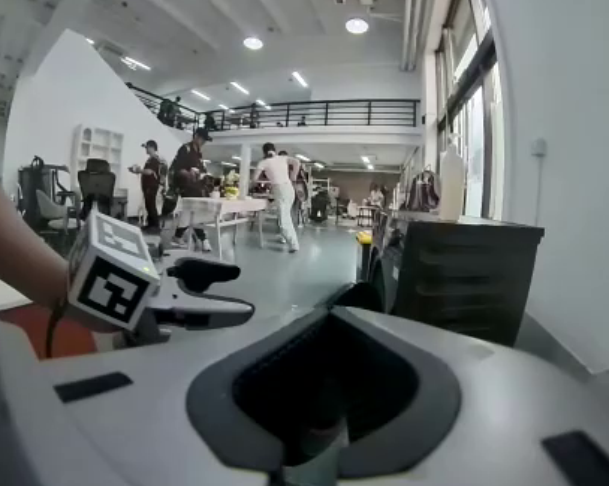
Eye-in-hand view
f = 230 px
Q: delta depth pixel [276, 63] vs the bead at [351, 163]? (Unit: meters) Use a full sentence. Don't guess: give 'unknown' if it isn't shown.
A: unknown
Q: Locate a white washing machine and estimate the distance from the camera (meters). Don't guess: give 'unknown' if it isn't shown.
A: unknown
